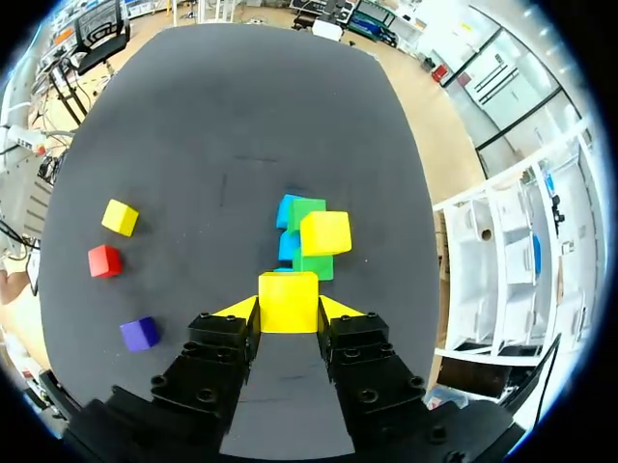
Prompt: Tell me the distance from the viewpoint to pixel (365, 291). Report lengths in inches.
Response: approximately 9.3 inches

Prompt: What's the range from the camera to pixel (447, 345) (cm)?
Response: approximately 96.3 centimeters

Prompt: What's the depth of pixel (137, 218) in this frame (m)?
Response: approximately 0.187 meters

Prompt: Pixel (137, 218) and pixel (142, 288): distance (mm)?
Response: approximately 82 millimeters

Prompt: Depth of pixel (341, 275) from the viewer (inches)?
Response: approximately 9.2 inches

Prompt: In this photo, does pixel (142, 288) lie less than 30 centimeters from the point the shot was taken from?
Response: yes

